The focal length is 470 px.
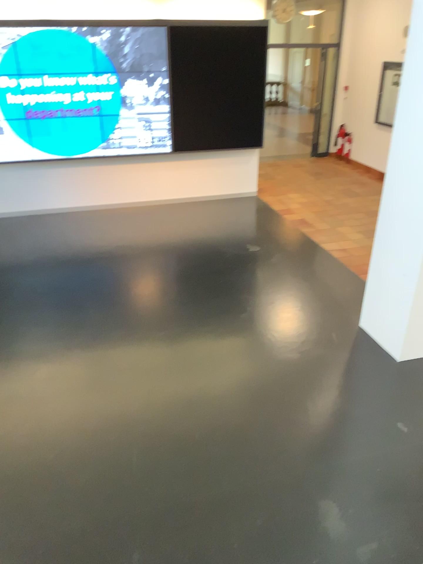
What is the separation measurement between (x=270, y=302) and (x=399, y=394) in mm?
1646

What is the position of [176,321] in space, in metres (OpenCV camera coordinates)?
(-0.34, 0.45, 4.61)

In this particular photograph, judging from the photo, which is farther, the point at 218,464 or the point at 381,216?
the point at 381,216

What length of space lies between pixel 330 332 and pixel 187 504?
2.21m

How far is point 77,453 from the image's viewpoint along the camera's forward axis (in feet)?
10.2

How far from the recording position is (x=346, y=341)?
428cm

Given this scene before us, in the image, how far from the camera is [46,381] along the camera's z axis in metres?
3.78

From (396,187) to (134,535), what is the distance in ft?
10.4

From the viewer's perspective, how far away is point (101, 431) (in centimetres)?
329

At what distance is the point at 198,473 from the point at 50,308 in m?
2.57

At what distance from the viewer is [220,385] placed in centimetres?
375

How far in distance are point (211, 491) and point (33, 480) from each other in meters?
1.12

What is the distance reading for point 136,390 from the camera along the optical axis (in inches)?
145

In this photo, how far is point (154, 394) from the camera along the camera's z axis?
365 centimetres

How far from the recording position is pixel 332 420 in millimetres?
3391

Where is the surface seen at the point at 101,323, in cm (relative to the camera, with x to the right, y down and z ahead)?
(-106, 47, 456)

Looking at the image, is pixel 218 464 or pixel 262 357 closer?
pixel 218 464

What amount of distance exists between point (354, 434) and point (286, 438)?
486 millimetres

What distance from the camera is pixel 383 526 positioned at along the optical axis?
8.72 feet

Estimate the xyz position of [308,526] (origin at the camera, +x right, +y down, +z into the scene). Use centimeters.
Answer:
(55, 142, 265)
